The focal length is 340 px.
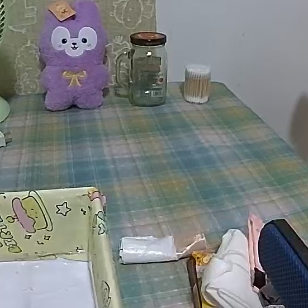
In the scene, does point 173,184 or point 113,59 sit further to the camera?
point 113,59

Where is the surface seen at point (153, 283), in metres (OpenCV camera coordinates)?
(0.002, 0.133, 0.338)

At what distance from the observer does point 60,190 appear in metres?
0.30

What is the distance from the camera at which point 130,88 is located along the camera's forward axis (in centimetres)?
69.1

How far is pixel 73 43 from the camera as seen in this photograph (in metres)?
0.63

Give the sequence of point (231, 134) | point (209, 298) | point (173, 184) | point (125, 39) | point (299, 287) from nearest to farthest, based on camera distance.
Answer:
point (299, 287) → point (209, 298) → point (173, 184) → point (231, 134) → point (125, 39)

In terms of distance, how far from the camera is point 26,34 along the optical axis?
670mm

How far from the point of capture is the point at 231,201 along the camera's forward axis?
1.487ft

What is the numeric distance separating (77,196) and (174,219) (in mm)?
155

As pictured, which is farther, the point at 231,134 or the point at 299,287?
the point at 231,134

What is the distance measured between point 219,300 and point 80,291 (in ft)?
0.43

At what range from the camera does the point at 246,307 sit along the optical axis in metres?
0.27

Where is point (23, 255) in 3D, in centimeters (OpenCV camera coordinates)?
(-13.0, 10.7, 32.3)

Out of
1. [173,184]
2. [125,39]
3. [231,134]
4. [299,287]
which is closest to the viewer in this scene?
[299,287]

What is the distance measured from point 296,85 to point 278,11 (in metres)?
0.23

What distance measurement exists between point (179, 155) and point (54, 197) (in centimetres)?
27.8

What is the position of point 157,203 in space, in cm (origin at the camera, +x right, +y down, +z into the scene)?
(0.5, 6.4, 44.8)

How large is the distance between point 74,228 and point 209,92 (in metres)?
0.54

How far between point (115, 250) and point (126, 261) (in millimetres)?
27

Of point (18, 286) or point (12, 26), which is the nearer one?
point (18, 286)

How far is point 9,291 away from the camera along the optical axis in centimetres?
30.0

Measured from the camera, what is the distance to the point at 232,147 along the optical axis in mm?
570

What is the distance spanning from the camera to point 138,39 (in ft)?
2.08
